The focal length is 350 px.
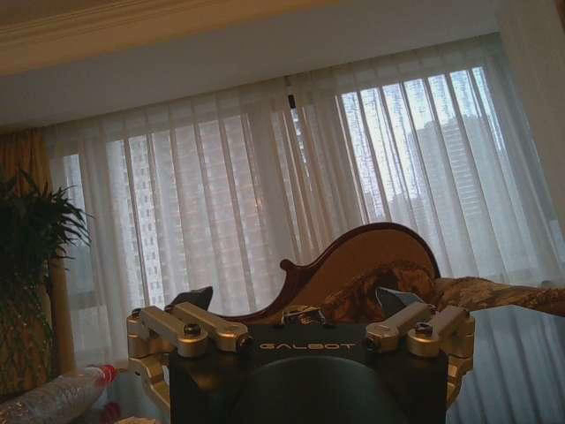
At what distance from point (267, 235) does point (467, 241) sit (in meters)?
1.455

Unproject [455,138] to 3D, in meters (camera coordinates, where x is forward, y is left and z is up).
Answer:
(2.590, -1.325, 0.573)

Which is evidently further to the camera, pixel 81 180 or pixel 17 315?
pixel 81 180

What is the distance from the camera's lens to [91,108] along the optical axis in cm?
239.6

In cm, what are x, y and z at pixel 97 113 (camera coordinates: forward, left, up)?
(248.4, 132.6, 73.2)

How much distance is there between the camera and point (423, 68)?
8.811 ft

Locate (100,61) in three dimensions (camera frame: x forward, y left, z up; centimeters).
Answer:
(190.2, 100.2, 85.2)

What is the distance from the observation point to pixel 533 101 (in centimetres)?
197.1

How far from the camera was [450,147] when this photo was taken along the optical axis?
101.68 inches

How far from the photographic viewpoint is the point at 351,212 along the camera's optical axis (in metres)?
2.580

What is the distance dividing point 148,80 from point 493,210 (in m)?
2.550

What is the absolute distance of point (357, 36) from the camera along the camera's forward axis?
2105 millimetres

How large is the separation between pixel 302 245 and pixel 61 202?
62.58 inches

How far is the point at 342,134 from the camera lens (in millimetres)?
2663

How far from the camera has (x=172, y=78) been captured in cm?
220.7

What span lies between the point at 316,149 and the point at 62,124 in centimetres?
205.2

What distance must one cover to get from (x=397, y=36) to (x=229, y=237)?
1771 millimetres

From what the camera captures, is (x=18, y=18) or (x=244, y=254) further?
(x=244, y=254)

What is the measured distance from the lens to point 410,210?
2539 mm

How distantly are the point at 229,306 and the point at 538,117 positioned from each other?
7.488 ft
